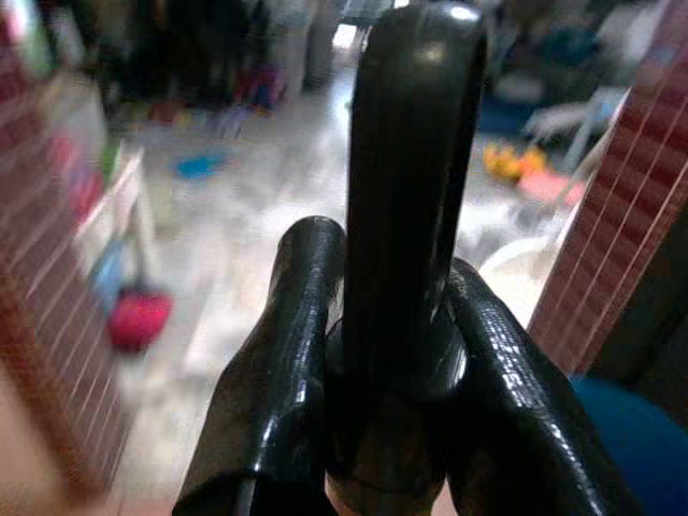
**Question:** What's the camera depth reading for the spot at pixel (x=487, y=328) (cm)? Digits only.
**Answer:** 6.4

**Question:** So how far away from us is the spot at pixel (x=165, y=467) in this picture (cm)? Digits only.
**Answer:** 86.0

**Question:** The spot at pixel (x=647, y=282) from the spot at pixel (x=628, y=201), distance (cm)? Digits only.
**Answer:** 13.5

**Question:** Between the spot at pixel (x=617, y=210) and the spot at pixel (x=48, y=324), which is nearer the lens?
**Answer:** spot at pixel (x=48, y=324)

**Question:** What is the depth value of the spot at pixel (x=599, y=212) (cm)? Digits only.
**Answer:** 76.7

